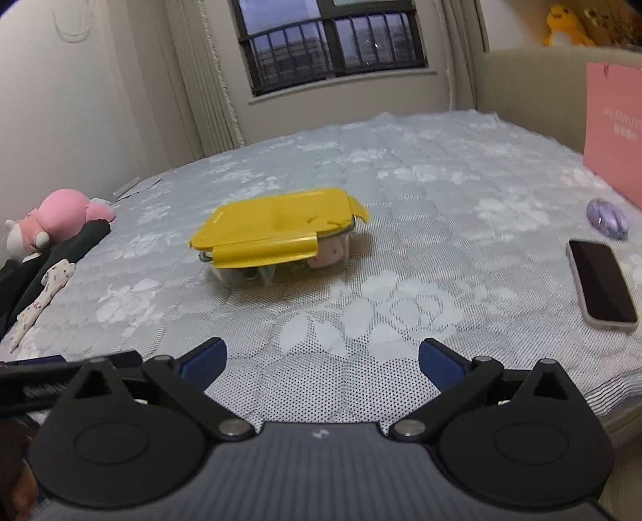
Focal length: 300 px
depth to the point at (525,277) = 27 centimetres
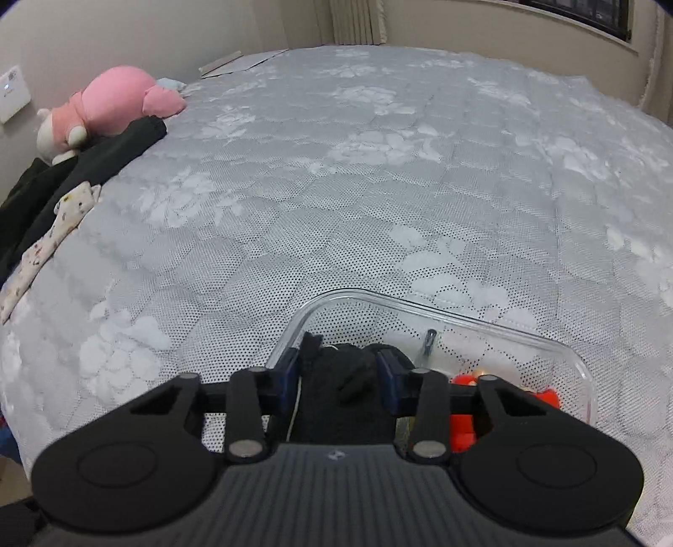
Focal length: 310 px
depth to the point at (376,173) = 36 centimetres
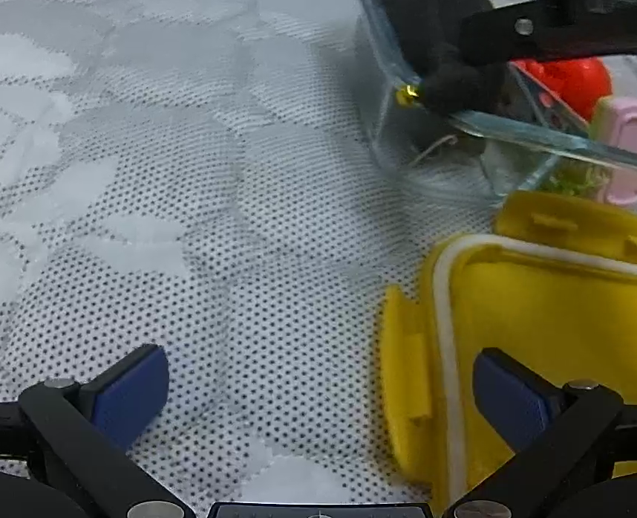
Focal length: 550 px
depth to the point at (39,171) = 19 centimetres
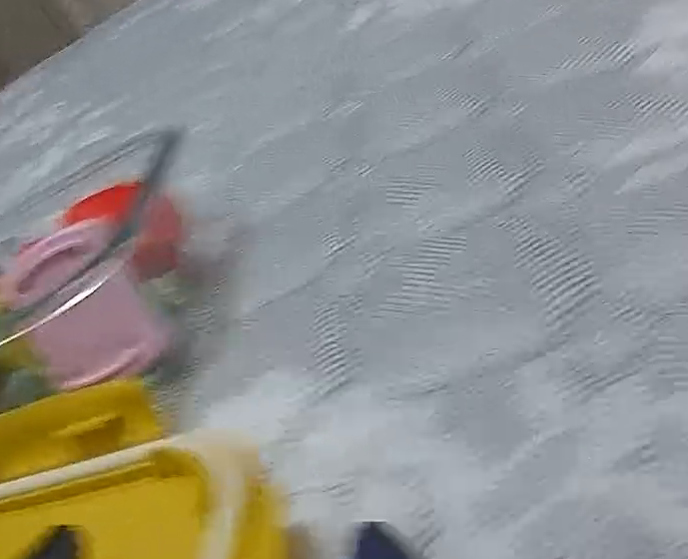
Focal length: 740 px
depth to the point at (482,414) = 18 centimetres
